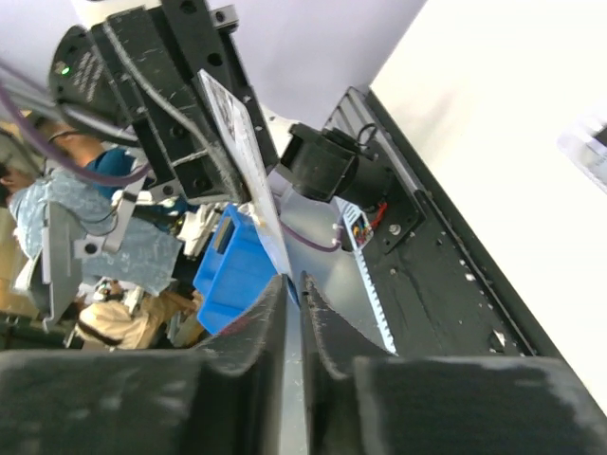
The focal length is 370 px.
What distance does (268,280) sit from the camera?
72.6 cm

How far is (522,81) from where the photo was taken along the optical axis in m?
0.371

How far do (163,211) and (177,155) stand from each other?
1302 millimetres

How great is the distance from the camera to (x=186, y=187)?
19.9 centimetres

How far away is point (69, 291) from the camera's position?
25.42 inches

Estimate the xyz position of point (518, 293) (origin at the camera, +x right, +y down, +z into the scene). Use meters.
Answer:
(0.179, 0.052, 0.306)

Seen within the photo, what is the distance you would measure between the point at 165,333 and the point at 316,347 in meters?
3.388

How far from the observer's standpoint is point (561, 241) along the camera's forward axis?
0.288 meters

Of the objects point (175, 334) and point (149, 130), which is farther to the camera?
point (175, 334)

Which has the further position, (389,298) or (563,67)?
(389,298)

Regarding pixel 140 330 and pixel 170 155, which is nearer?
pixel 170 155

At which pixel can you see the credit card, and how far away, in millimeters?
[242, 153], 148 millimeters

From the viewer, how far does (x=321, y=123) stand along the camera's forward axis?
2.556 ft

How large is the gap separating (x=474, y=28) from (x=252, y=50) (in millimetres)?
381

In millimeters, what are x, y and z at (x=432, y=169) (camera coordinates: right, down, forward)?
(156, -75, 449)

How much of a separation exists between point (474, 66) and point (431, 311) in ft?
0.969

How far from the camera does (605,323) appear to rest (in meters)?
0.245

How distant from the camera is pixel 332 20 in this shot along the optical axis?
2.150 ft
